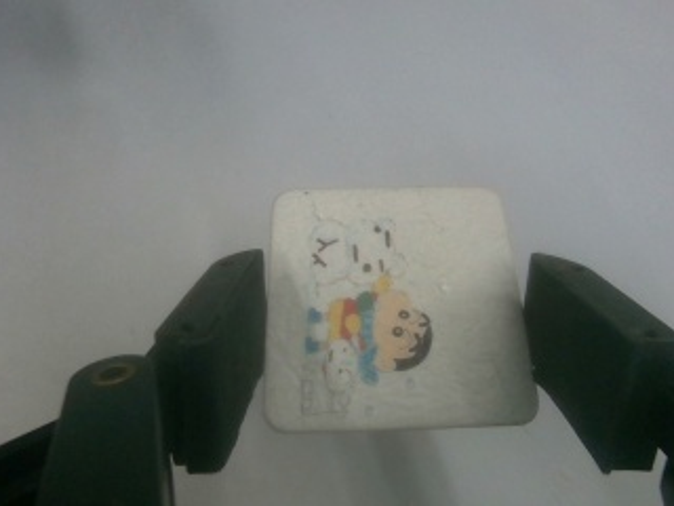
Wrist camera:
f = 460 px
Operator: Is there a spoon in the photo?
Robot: No, there isn't.
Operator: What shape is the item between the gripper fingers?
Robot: It is roughly square with rounded corners.
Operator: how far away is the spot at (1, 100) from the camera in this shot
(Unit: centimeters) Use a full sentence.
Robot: The range from the camera to the spot at (1, 100) is 20.0cm.
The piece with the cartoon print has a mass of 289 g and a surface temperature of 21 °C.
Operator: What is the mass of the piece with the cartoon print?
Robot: 289 g
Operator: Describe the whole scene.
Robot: Two dark gripper fingers are on either side of a pale, flat piece decorated with cartoon figures, including a dark-haired character in colourful clothes. The background is a plain, pale grey surface, and the picture is slightly blurry.
